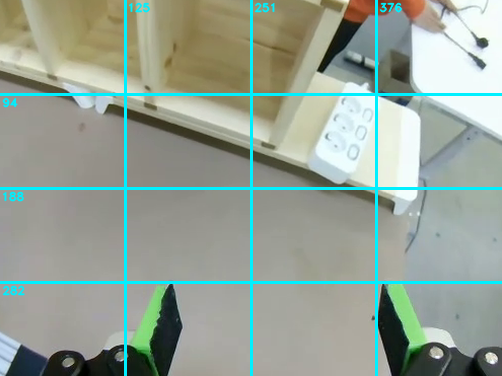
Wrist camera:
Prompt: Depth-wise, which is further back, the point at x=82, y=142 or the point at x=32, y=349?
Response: The point at x=82, y=142

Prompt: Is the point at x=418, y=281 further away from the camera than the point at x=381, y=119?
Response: Yes

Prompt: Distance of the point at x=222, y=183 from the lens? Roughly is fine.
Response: 58 cm

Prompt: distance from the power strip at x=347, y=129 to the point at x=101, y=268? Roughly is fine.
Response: 43 cm

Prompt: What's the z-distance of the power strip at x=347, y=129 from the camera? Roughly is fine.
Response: 55 cm

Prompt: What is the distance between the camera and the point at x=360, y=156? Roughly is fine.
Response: 54 cm

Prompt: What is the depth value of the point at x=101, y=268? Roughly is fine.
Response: 49 cm

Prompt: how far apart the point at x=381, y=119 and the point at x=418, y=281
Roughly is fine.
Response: 122 cm

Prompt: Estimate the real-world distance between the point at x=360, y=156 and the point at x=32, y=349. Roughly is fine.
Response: 56 cm

